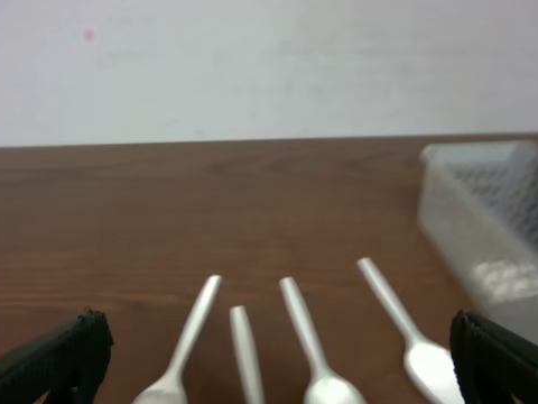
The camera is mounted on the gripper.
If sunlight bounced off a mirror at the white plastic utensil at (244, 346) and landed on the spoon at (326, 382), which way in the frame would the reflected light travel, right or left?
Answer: right
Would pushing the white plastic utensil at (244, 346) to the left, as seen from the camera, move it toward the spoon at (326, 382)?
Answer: no
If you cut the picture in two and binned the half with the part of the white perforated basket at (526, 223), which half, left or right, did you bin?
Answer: right
